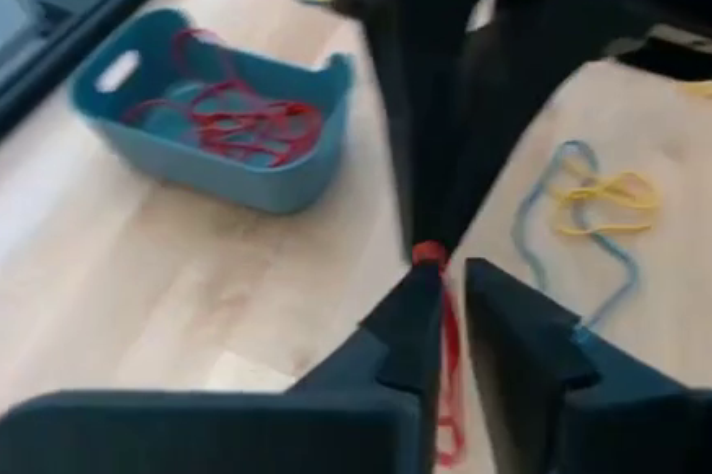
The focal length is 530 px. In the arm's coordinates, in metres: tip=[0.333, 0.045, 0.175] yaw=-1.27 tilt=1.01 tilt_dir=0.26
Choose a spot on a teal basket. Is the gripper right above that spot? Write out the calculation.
Teal basket: pixel (155, 145)
Going straight down, the gripper lands at: (399, 468)
Gap right in the picture ≈ -0.137 m
Gap up in the picture ≈ 0.145 m
Picture right, in the arm's axes = (cos(yaw), sin(yaw)) = (cos(-1.27), sin(-1.27)) = (0.296, -0.955)
Picture up, in the arm's axes = (-sin(yaw), cos(yaw)) = (0.955, 0.296)
Move = gap right × picture right + gap up × picture up = -0.137 × (0.296, -0.955) + 0.145 × (0.955, 0.296) = (0.098, 0.174) m
Target = tip + move = (0.333, 0.045) + (0.098, 0.174) = (0.431, 0.219) m
Length of the move = √(0.098² + 0.174²) = 0.200 m
Lined up (within 0.02 m)? 0.200 ≥ 0.02, so no
